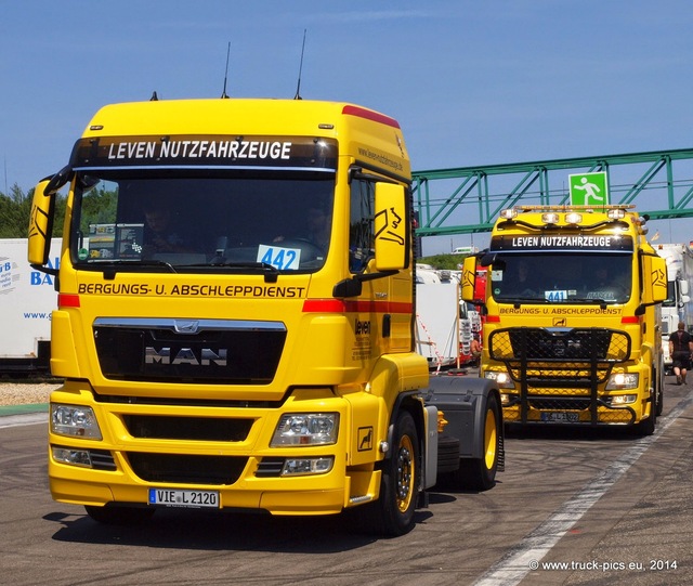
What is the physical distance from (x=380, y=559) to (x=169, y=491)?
1.52m

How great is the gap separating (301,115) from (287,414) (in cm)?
216

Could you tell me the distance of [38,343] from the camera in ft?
102

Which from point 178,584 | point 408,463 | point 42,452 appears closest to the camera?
point 178,584

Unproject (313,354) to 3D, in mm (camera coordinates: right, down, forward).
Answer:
(-222, 415, 8688)

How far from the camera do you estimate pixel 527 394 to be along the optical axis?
707 inches

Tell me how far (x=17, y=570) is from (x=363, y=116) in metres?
4.07

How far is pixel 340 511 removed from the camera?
29.9 feet

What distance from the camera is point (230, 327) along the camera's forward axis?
873cm

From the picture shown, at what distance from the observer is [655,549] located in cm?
914

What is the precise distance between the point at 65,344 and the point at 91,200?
107 cm

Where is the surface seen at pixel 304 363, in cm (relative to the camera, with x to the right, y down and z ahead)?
(-28, 47, 868)

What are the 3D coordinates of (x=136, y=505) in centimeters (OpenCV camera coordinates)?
(-145, 147, 896)

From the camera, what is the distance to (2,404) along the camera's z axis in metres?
25.5

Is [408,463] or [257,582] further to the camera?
[408,463]

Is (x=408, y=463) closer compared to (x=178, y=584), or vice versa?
(x=178, y=584)

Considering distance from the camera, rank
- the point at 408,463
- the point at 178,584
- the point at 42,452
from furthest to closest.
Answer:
the point at 42,452
the point at 408,463
the point at 178,584

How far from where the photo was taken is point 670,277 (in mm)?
35562

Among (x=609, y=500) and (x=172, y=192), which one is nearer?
(x=172, y=192)

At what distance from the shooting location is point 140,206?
9.17 m

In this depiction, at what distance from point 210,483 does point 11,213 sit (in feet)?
178

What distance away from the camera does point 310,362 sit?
868cm

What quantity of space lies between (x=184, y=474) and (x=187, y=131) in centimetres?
242
